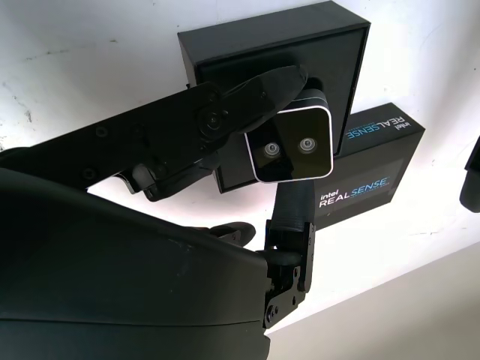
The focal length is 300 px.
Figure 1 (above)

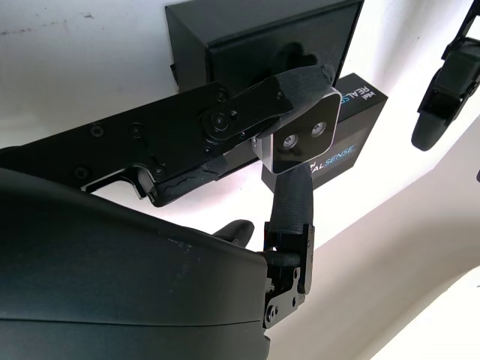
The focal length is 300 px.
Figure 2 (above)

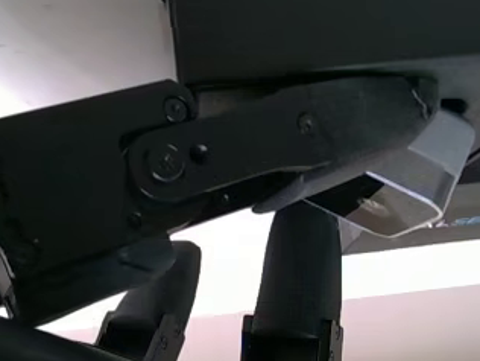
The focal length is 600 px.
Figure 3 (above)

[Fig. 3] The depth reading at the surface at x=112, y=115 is 87 mm.
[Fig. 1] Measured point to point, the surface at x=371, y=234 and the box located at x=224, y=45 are 392 mm apart.
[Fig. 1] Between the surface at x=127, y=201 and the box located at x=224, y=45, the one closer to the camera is the box located at x=224, y=45.
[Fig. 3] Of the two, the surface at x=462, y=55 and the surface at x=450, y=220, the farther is the surface at x=450, y=220.
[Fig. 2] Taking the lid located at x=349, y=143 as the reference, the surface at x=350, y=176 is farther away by 208 mm.
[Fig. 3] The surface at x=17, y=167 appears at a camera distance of 79 mm.
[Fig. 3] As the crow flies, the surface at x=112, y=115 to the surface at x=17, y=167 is 16 mm.
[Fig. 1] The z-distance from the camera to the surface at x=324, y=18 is 145 mm.
